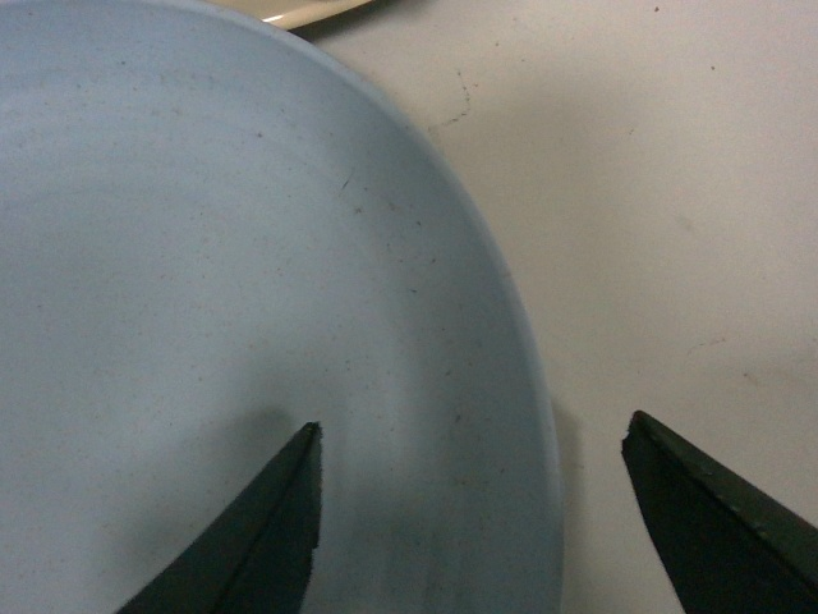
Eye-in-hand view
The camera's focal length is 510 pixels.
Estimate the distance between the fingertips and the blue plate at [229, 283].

roughly 6 cm

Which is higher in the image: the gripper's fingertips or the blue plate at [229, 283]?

the blue plate at [229, 283]

